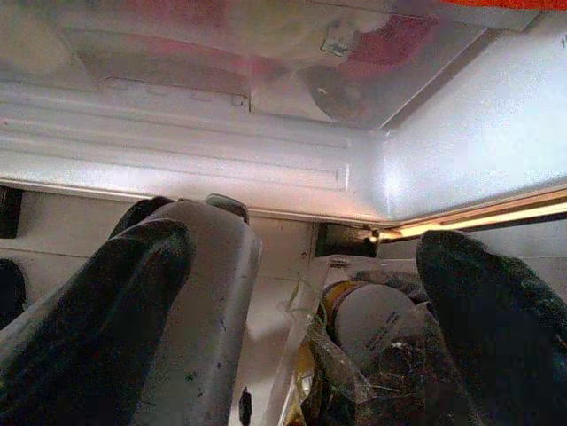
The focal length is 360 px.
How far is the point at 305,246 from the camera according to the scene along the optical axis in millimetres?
562

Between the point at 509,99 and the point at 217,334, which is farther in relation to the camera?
the point at 509,99

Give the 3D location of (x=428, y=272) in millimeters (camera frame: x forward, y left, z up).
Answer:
(99, -40, -17)

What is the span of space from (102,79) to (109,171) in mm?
113

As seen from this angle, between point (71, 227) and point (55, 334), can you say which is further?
point (71, 227)

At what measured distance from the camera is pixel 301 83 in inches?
16.08

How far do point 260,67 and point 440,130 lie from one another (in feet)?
0.646

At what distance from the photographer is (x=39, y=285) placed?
1.751ft

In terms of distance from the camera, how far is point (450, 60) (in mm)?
321

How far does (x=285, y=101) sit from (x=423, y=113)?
166mm

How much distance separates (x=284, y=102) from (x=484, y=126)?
243 mm

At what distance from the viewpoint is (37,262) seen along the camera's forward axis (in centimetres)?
53.6

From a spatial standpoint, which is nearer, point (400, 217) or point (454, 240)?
point (454, 240)

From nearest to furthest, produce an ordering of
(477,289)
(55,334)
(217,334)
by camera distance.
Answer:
(55,334) → (477,289) → (217,334)

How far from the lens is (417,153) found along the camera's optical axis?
40.0 cm

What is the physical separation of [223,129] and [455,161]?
0.916 ft

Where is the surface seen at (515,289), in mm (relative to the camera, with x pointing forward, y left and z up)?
(67, -43, -15)

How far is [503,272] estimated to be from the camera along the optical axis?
0.071 m

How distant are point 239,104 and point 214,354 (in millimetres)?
395

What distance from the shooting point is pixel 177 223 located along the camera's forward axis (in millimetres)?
97

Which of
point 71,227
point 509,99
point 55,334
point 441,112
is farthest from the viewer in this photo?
point 71,227

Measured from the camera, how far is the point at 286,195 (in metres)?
0.469

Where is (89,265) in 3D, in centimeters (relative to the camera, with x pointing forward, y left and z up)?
(6.8, 3.7, -1.1)
